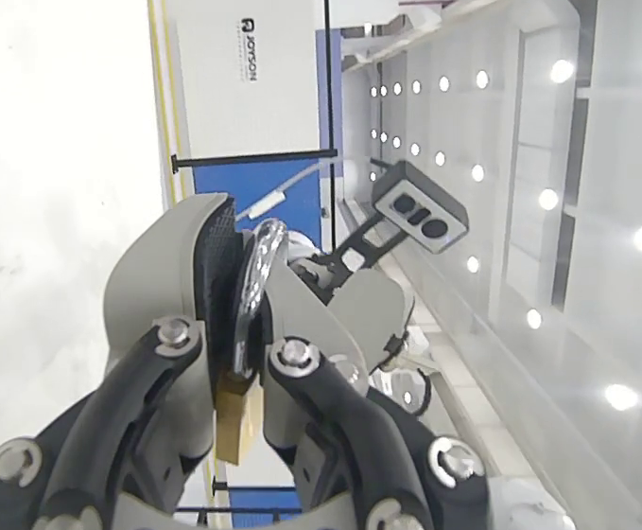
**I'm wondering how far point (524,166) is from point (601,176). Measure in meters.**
Best guess: 1.46 m.

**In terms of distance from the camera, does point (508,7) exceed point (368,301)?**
Yes

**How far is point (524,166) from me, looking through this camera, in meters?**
9.35 m.

